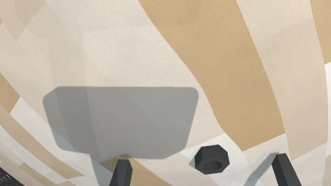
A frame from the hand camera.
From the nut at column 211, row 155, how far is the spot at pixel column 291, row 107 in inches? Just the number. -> 1.8
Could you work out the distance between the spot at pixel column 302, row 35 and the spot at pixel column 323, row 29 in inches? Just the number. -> 0.4
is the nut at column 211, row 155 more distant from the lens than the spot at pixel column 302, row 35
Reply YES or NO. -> YES
